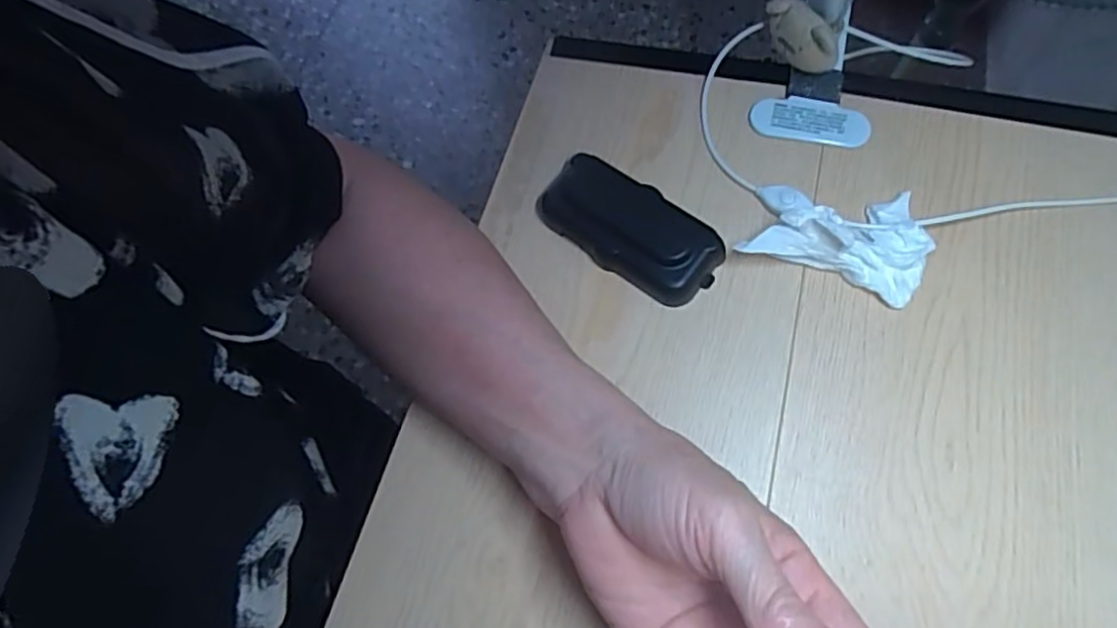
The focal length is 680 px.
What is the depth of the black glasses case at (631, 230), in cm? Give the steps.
Edge pixels: (554, 177), (712, 285)
True size ≈ 11.1 cm
Size in pixels = sqrt((712 - 554)^2 + (285 - 177)^2) = 191 px
Depth = focal length * true size / size in pixels = 680 * 11.1 / 191 = 39.5 cm
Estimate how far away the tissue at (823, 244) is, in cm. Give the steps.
Edge pixels: (758, 189), (932, 252)
True size ≈ 10.3 cm
Size in pixels = sqrt((932 - 758)^2 + (252 - 189)^2) = 185 px
Depth = focal length * true size / size in pixels = 680 * 10.3 / 185 = 37.9 cm
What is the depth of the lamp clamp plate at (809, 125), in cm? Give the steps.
Edge pixels: (748, 112), (871, 129)
True size ≈ 7.8 cm
Size in pixels = sqrt((871 - 748)^2 + (129 - 112)^2) = 124 px
Depth = focal length * true size / size in pixels = 680 * 7.8 / 124 = 42.8 cm
